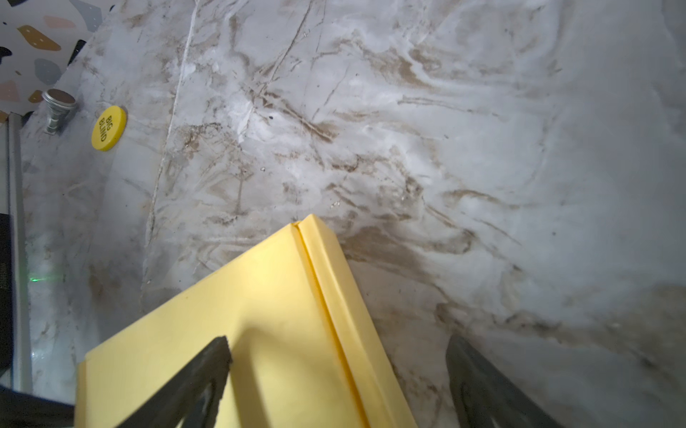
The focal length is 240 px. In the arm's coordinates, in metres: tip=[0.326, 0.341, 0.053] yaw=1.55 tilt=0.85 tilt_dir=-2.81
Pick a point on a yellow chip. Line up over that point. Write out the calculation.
Yellow chip: at (110, 123)
Going straight down, the gripper lands at: (334, 348)
Error right in the picture ≈ -0.267 m
Error up in the picture ≈ 0.186 m
Picture right, in the arm's axes = (cos(yaw), sin(yaw)) = (cos(1.55), sin(1.55)) = (0.021, 1.000)
Picture up, in the arm's axes = (-sin(yaw), cos(yaw)) = (-1.000, 0.021)
Move = error right × picture right + error up × picture up = -0.267 × (0.021, 1.000) + 0.186 × (-1.000, 0.021) = (-0.192, -0.263) m
New position = tip + move = (0.326, 0.341) + (-0.192, -0.263) = (0.134, 0.078) m
Distance to move = √((-0.192)² + (-0.263)²) = 0.326 m
Already lined up (within 0.02 m)? 0.326 ≥ 0.02, so no
